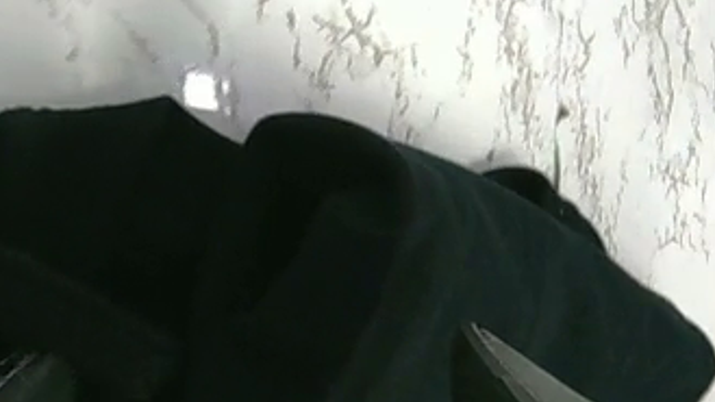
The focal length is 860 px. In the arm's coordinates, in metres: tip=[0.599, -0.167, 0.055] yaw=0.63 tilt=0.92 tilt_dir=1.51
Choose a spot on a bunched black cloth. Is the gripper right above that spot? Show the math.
Bunched black cloth: pixel (279, 216)
Spot straight below the gripper: (192, 320)
Gap right in the image ≈ 0.021 m
Gap up in the image ≈ 0.017 m
Image right, in the arm's axes = (cos(yaw), sin(yaw)) = (cos(0.63), sin(0.63)) = (0.808, 0.589)
Image up, in the arm's axes = (-sin(yaw), cos(yaw)) = (-0.589, 0.808)
Move = gap right × image right + gap up × image up = 0.021 × (0.808, 0.589) + 0.017 × (-0.589, 0.808) = (0.007, 0.026) m
Goal = tip + move = (0.599, -0.167) + (0.007, 0.026) = (0.606, -0.141) m
Length of the move = √(0.007² + 0.026²) = 0.027 m
Lined up (within 0.02 m)? 0.027 ≥ 0.02, so no
